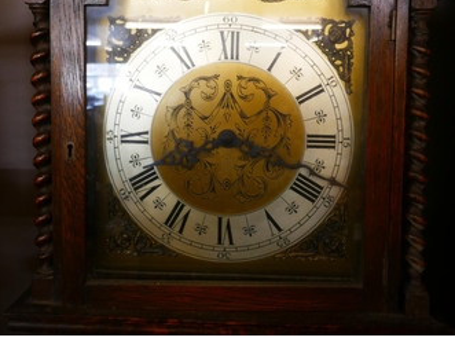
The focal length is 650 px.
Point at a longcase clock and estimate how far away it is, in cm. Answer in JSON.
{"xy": [228, 102], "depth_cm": 65.0}
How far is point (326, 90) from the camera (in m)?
0.648
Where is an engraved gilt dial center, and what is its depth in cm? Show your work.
Location: (227, 138)
Endpoints: (212, 213), (243, 63)
Apparent span = √((243 − 212)² + (213 − 63)²) = 153 px
Physical span ≈ 15.3 cm
Depth = focal length × physical span / apparent span = 650 × 15.3 / 153 = 65.0 cm
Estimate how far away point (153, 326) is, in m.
0.637
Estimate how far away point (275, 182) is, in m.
0.655
